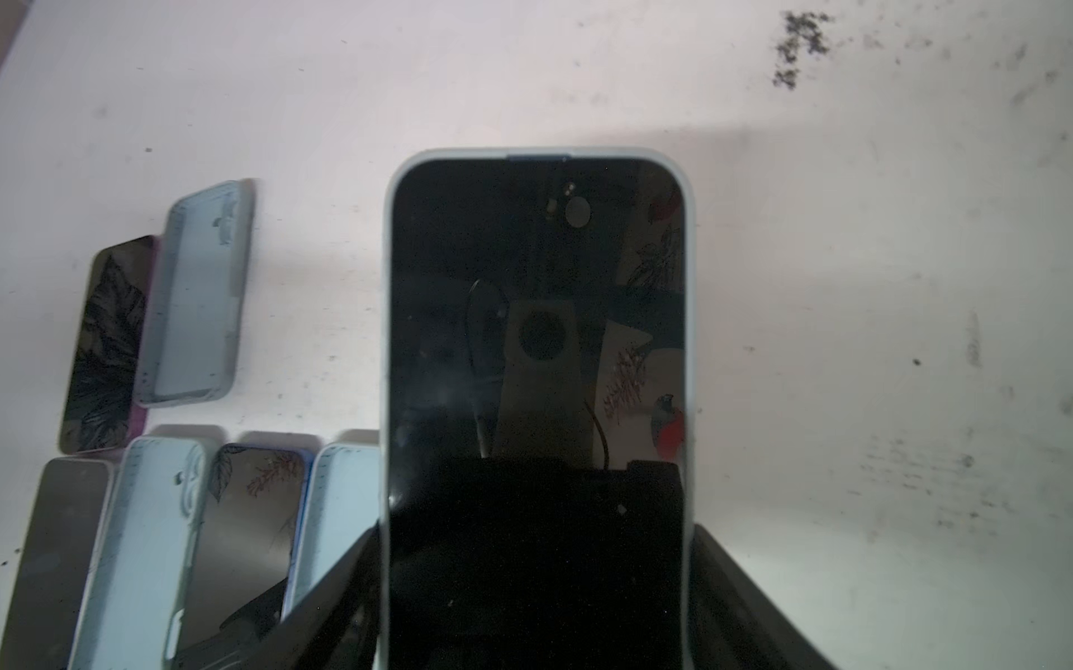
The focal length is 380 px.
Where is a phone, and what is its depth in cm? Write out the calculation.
Pixel: (538, 438)
Endpoints: (383, 408), (690, 410)
Apparent span = √((690 - 383)² + (410 - 408)²) = 307 px
Physical span ≈ 7.0 cm
Distance = focal length · physical span / apparent span = 380 · 7.0 / 307 = 8.7 cm
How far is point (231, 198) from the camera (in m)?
0.287
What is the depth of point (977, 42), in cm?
18.0
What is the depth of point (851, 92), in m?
0.190
